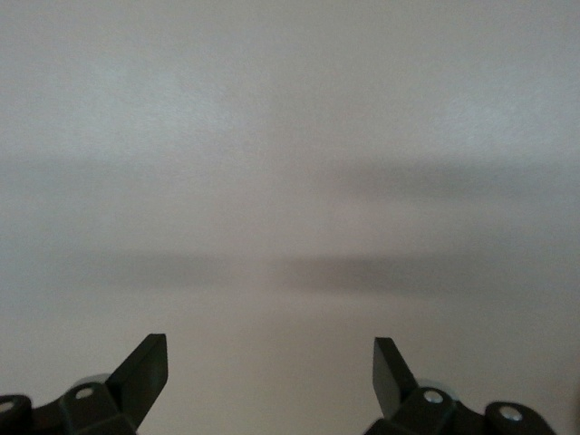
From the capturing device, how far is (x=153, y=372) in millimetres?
137

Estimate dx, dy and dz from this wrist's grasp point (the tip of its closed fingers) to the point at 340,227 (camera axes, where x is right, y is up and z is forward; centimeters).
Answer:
(5.2, 5.7, 14.5)

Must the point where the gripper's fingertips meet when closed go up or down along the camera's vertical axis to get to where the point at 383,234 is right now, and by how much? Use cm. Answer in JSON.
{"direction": "up", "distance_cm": 5.1}

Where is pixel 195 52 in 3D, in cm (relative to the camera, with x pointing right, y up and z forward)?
(-7.9, 13.7, 28.2)

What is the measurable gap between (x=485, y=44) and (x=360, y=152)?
0.421 feet

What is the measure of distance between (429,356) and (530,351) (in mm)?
96

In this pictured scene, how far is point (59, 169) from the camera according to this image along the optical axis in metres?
0.304

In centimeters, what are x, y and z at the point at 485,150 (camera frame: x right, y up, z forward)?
(16.2, 5.9, 29.4)

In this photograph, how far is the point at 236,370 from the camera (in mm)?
340

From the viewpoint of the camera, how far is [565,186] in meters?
0.298

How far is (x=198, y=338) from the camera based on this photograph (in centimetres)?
33.4

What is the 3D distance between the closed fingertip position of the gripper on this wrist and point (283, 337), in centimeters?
17.4

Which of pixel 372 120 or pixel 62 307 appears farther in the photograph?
pixel 62 307

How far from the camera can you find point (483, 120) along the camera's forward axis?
0.947ft

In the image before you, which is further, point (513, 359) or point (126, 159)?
point (513, 359)

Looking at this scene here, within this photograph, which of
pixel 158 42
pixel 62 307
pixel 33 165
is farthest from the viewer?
pixel 62 307

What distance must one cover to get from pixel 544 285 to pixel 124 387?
0.349 meters

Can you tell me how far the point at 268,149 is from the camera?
0.974ft

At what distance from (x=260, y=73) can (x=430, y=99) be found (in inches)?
5.51

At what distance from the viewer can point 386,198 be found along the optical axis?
0.995ft

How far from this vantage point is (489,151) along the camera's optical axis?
29.4 centimetres

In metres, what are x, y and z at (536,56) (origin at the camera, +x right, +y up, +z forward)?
(0.194, 0.132, 0.278)

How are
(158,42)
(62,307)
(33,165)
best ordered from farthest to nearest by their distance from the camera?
(62,307), (33,165), (158,42)

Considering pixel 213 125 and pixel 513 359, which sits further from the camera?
pixel 513 359

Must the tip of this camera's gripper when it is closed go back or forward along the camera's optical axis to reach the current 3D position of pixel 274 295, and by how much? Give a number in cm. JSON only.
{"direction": "forward", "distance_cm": 15.9}

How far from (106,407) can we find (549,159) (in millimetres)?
349

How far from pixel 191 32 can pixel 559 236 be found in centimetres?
35.8
